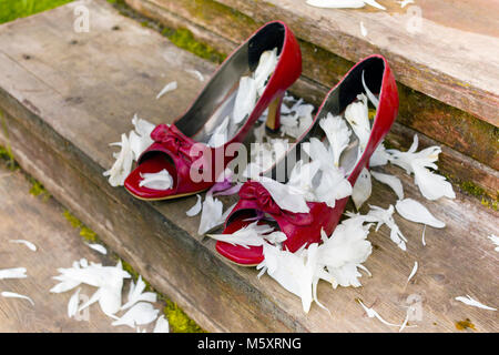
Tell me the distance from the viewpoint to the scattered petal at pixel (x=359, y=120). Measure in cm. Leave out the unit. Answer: 73.2
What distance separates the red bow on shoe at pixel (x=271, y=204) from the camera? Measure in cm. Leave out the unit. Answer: 64.4
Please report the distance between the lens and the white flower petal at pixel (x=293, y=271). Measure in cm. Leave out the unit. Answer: 64.4
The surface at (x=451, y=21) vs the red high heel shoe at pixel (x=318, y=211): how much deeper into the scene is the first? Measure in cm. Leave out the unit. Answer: 11.6
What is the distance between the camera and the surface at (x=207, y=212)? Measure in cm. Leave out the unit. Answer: 71.0
